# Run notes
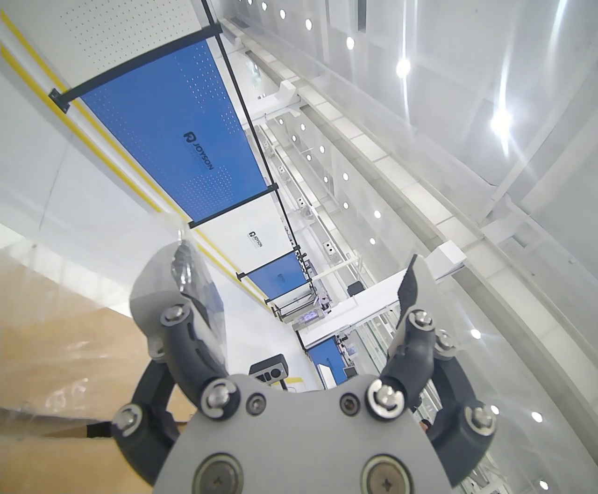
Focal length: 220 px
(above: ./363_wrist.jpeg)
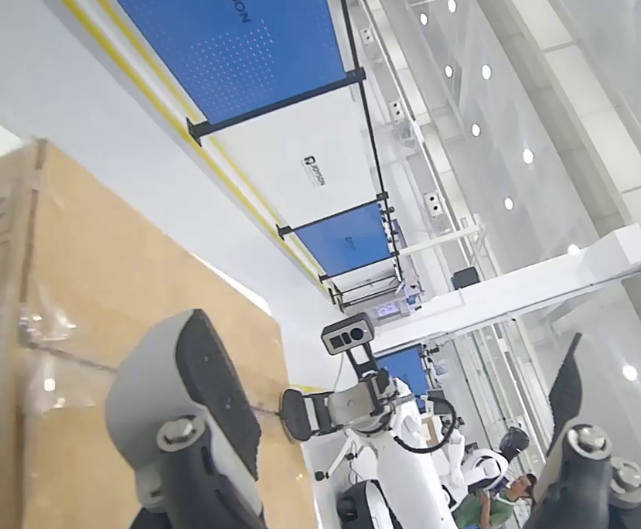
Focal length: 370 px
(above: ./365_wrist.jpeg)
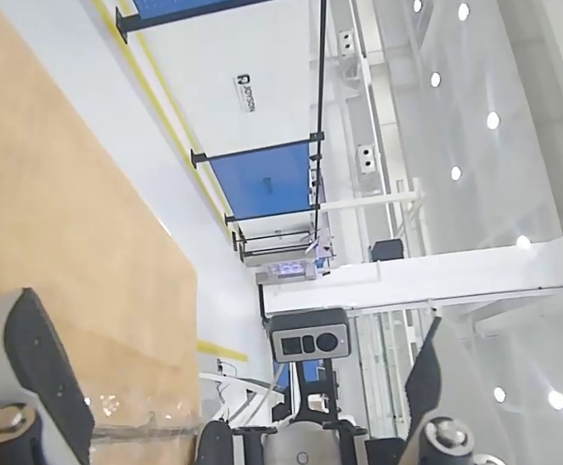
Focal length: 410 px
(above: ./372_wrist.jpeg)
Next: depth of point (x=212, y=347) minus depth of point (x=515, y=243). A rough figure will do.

roughly -3.5 meters

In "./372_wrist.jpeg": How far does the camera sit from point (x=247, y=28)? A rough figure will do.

roughly 2.4 meters

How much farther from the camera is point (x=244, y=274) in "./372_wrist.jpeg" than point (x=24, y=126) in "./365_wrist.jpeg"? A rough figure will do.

4.3 meters

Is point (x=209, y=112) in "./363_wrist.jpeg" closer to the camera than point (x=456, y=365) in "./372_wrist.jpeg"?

nope

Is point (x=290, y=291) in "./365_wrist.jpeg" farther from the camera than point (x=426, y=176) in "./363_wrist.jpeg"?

nope

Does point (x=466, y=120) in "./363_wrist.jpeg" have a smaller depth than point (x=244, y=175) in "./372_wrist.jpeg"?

nope

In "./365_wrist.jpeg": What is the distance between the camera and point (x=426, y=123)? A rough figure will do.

roughly 8.3 meters

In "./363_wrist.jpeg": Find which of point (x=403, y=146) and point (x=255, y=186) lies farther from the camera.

point (x=403, y=146)

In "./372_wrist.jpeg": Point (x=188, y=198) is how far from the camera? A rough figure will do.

roughly 3.4 meters

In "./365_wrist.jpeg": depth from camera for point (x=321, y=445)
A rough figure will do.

roughly 2.7 meters

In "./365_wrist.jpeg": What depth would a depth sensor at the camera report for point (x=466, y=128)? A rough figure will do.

roughly 8.1 meters

